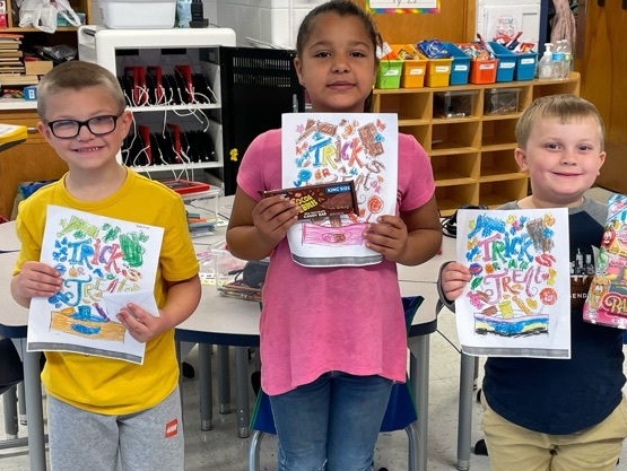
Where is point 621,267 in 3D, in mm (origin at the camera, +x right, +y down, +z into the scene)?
(538, 55, 1502)

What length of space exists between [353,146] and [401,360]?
1.40ft

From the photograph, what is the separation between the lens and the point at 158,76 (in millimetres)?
4399

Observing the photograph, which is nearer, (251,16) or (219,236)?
(219,236)

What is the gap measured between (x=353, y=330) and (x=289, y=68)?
1476 millimetres

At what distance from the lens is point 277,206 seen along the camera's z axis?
4.98 feet

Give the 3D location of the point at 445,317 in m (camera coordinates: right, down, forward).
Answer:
(0.59, 0.37, 3.83)

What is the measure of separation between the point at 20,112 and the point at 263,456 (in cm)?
285

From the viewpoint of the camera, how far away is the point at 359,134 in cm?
157

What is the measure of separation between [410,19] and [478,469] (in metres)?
3.10

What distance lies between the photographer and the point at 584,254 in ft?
5.21

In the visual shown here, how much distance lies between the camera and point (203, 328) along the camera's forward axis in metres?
1.97

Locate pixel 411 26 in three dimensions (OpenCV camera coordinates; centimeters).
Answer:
(56, -120, 499)

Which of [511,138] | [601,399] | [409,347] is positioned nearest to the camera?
[601,399]

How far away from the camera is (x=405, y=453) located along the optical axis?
263 cm

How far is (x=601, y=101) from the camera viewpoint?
6141 millimetres

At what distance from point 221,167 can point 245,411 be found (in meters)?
2.00

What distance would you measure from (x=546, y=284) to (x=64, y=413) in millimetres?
940

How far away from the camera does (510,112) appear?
4985 mm

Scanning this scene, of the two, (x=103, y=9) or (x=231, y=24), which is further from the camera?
(x=231, y=24)

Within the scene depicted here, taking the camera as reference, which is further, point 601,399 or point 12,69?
point 12,69

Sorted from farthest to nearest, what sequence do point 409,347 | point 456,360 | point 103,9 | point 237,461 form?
point 103,9 > point 456,360 > point 237,461 > point 409,347

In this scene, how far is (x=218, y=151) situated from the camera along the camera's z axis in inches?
176
